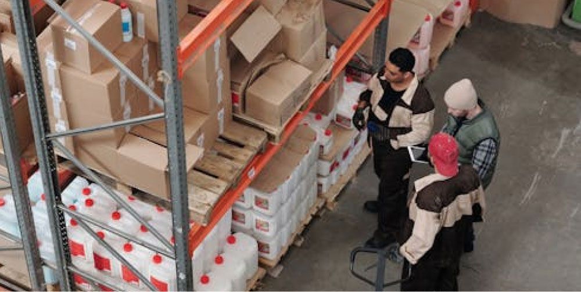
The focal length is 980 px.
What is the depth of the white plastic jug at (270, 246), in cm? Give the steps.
Endpoints: (275, 235), (275, 258)
Physical size: about 19.1 cm
Size in the image = 258 - 235 = 23 px
Distance from the camera = focal length * physical size / size in the image = 980 * 19.1 / 23 = 813.8 cm
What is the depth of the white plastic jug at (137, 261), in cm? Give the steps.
Endpoints: (138, 244), (136, 287)
Physical size: about 31.5 cm
Size in the image = sqrt((138 - 136)^2 + (287 - 244)^2) = 43 px
Distance from the camera = focal length * physical size / size in the image = 980 * 31.5 / 43 = 717.9 cm
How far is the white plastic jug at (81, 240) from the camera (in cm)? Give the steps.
Endpoints: (73, 219), (78, 257)
Physical size: about 29.9 cm
Size in the image = sqrt((78 - 73)^2 + (257 - 219)^2) = 38 px
Distance from the camera = focal length * physical size / size in the image = 980 * 29.9 / 38 = 771.1 cm
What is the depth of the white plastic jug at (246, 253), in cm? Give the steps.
Endpoints: (228, 236), (256, 271)
Physical size: about 36.7 cm
Size in the image = sqrt((256 - 228)^2 + (271 - 236)^2) = 45 px
Distance from the camera = focal length * physical size / size in the image = 980 * 36.7 / 45 = 799.2 cm
